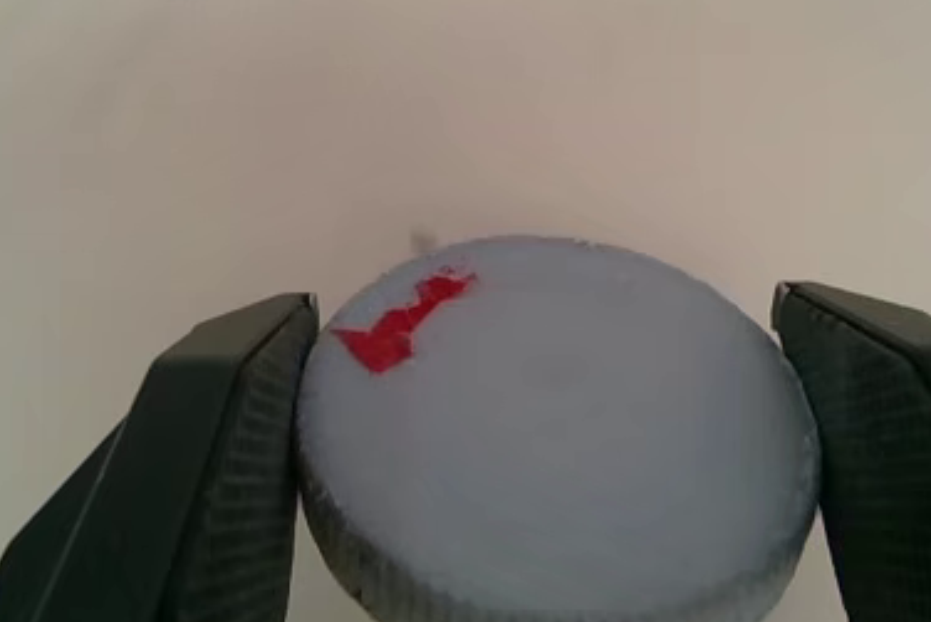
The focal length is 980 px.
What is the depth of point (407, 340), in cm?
9.1
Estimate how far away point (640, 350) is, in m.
0.091
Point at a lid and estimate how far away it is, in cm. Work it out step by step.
Location: (555, 452)
Edges: (297, 442), (818, 482)
Size in pixels = √((818 − 297)² + (482 − 442)²) = 523 px
Real size ≈ 4.4 cm
Depth = focal length × real size / size in pixels = 980 × 4.4 / 523 = 8.2 cm
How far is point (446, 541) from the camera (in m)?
0.076
